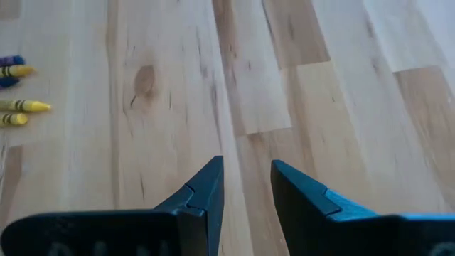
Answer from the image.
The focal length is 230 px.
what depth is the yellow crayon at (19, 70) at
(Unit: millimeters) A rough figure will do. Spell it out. one hundred ninety-three millimetres
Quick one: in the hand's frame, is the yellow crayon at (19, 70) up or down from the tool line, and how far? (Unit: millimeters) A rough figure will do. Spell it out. thirty-three millimetres up
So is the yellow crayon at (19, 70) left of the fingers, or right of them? left
